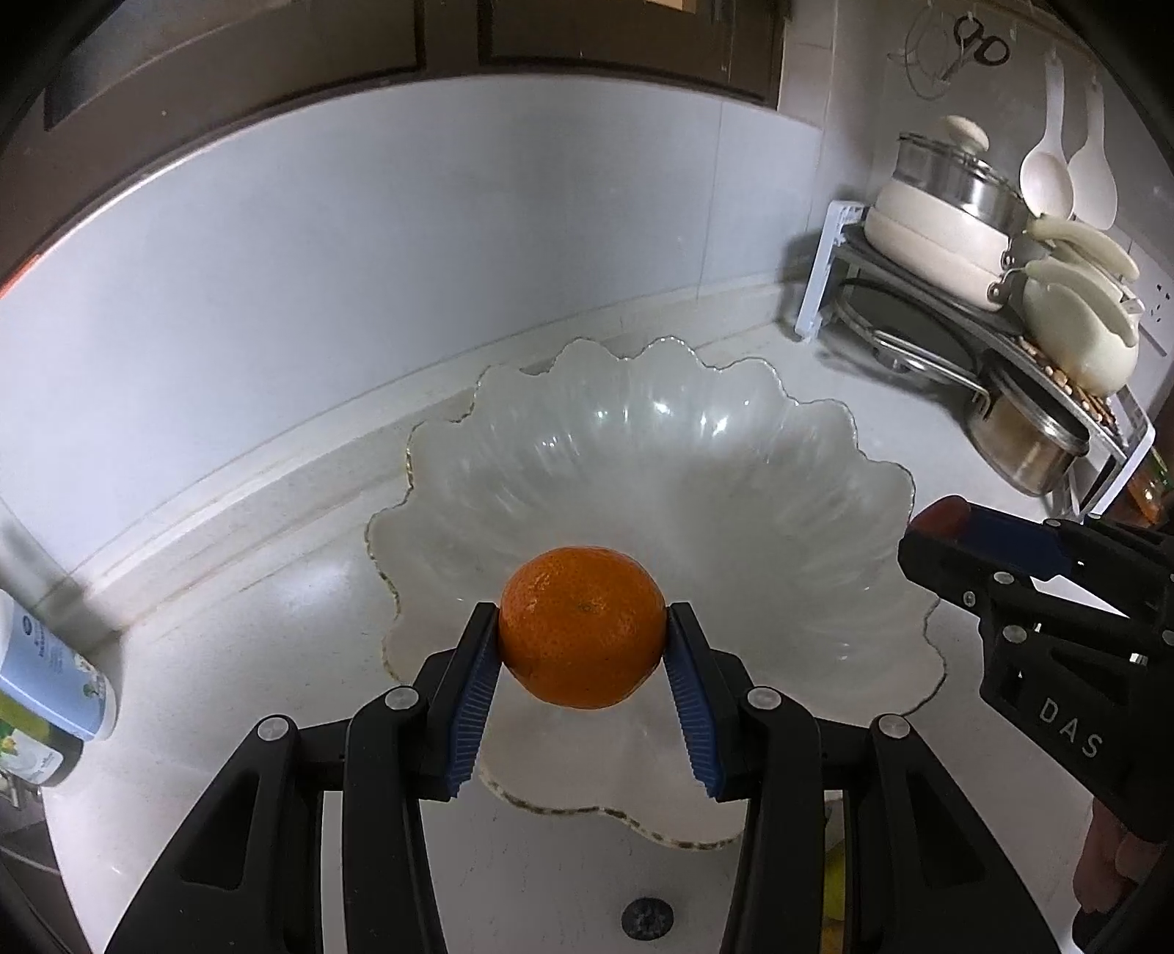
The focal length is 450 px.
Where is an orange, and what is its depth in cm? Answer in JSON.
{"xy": [584, 637], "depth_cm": 10.1}
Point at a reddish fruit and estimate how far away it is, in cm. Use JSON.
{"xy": [941, 514], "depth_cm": 12.4}
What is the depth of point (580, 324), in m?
0.33
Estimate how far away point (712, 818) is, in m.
0.12
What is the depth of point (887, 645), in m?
0.18
